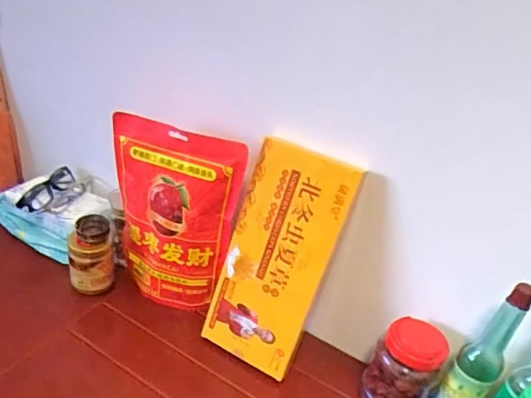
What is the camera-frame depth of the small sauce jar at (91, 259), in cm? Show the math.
Opposite edges: (91, 213), (91, 294)
True span across the line of sight ≈ 12.6 cm
Apparent span = 294 - 213 = 81 px
Focal length ≈ 490 px
Depth = focal length * true span / apparent span = 490 * 12.6 / 81 = 76.2 cm
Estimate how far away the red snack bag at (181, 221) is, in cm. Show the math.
Opposite edges: (174, 127), (176, 307)
True span across the line of sight ≈ 26.2 cm
Apparent span = sqrt((176 - 174)^2 + (307 - 127)^2) = 180 px
Depth = focal length * true span / apparent span = 490 * 26.2 / 180 = 71.3 cm
